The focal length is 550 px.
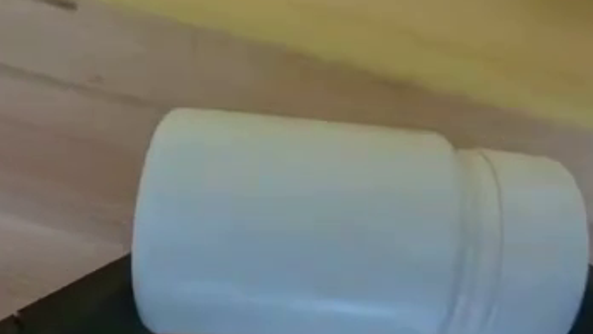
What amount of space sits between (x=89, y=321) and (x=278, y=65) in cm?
6.6

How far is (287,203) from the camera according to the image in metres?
0.083

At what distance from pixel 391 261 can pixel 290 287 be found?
1.5 cm

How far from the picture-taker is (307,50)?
11.8cm

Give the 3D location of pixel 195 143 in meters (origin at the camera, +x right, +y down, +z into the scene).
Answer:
(-0.016, -0.004, 0.086)

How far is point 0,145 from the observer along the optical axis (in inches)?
4.86

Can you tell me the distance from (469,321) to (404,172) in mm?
25

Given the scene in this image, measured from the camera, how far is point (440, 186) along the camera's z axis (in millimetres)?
85

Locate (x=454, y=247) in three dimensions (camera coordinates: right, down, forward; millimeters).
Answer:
(23, 12, 82)

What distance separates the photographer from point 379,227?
0.082m

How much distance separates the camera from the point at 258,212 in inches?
3.23

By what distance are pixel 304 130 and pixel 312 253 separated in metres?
0.021

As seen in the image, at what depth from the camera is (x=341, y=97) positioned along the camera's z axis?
0.121 m

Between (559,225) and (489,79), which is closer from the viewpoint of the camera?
(559,225)

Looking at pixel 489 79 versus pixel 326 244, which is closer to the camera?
pixel 326 244

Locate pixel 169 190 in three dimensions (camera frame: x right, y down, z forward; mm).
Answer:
(-19, 3, 83)

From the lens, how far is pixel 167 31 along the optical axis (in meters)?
0.118

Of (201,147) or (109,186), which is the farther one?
(109,186)

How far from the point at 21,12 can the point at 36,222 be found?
1.85 inches

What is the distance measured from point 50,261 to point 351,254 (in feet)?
0.270

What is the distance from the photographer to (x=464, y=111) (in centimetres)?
12.1
